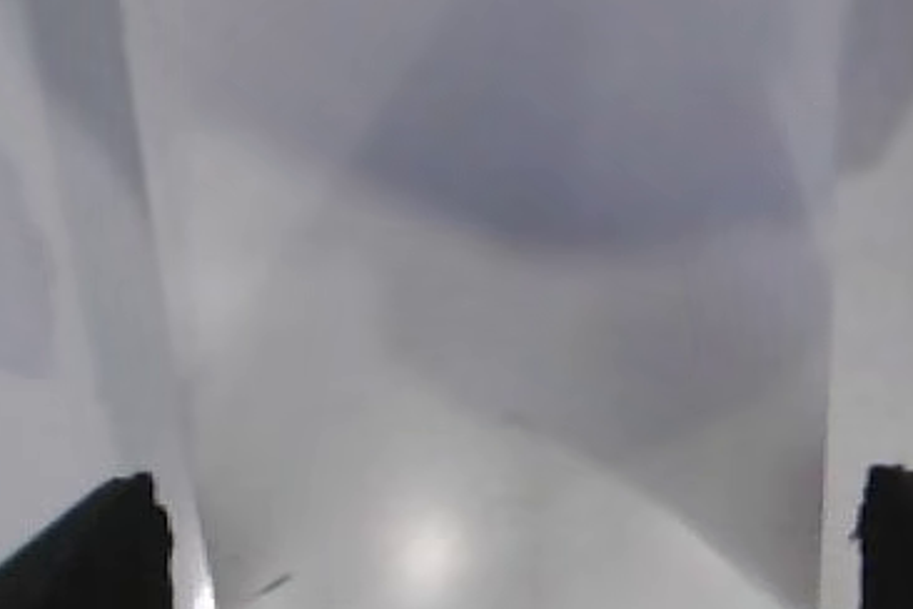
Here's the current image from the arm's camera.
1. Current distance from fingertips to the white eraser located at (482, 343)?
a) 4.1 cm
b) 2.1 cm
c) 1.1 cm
b
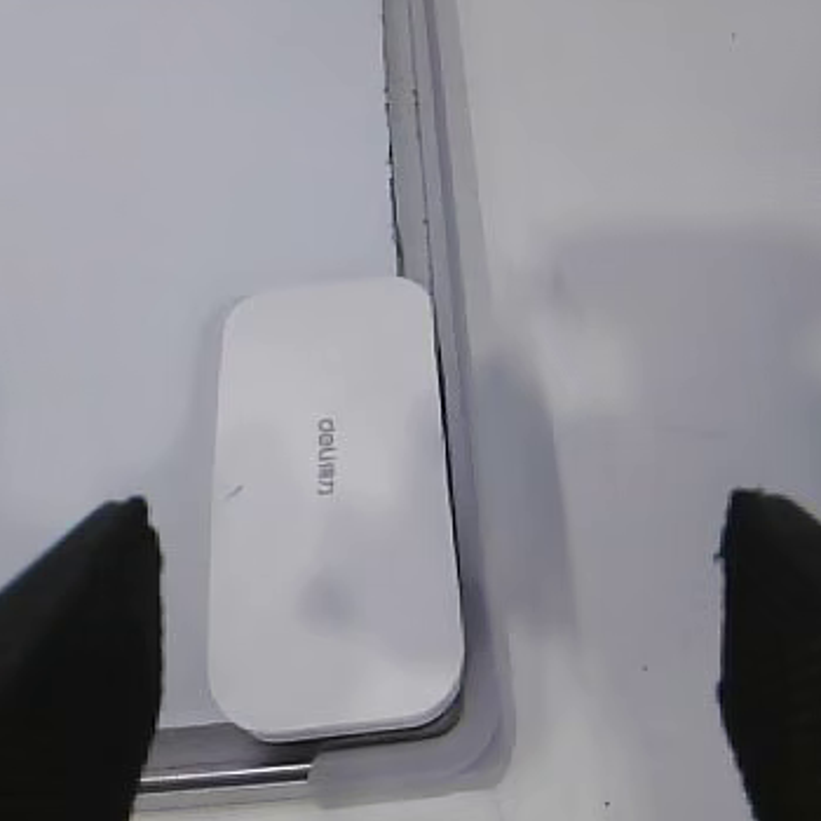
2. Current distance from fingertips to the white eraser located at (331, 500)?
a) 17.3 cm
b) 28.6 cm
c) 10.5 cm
a
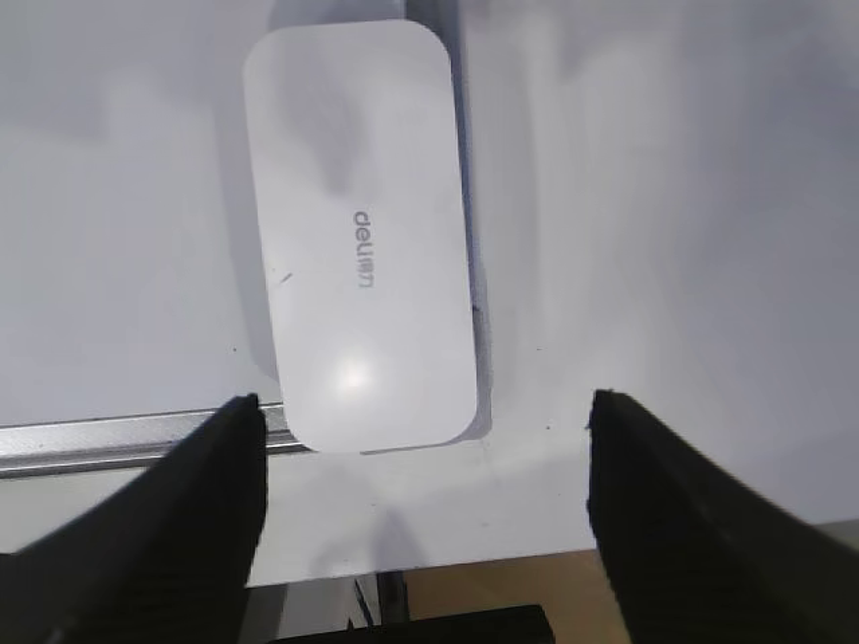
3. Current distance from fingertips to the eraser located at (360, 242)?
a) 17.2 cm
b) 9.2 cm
b
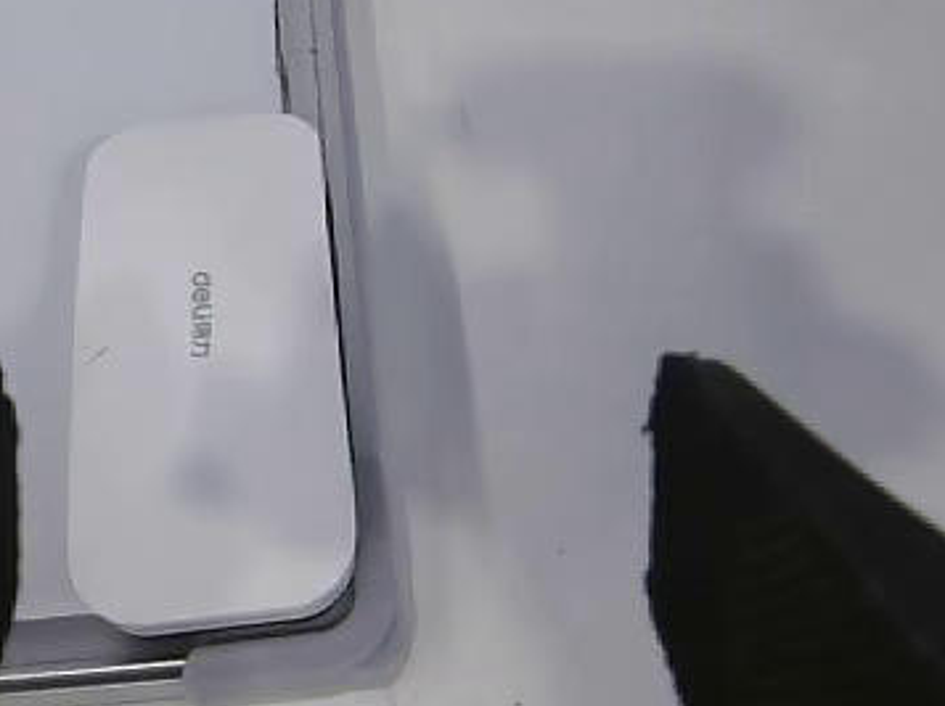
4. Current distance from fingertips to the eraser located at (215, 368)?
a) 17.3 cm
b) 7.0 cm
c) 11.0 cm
a
